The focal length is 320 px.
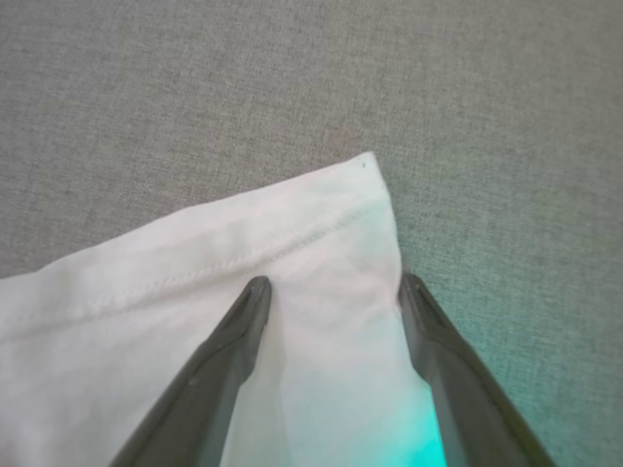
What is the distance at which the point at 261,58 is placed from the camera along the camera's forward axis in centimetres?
12.2

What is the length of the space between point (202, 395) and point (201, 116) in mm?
93

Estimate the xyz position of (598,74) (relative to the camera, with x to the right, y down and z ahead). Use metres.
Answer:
(0.108, -0.060, 0.116)

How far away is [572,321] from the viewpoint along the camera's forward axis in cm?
9.7

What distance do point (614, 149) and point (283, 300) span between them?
5.05 inches

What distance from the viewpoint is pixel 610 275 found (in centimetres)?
9.9

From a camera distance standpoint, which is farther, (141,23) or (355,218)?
(141,23)

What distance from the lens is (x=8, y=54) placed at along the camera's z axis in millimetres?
129

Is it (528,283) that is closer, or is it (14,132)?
(528,283)

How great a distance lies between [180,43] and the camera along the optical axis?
0.126 meters

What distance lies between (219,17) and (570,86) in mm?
134

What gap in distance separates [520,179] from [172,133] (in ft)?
0.397

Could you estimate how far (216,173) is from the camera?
0.368 feet

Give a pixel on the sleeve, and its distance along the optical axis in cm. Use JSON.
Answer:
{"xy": [108, 311], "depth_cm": 10.1}

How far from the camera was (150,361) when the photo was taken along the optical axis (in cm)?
9.8

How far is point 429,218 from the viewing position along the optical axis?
0.105m

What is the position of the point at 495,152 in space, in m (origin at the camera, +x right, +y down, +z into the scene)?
(0.064, -0.028, 0.110)
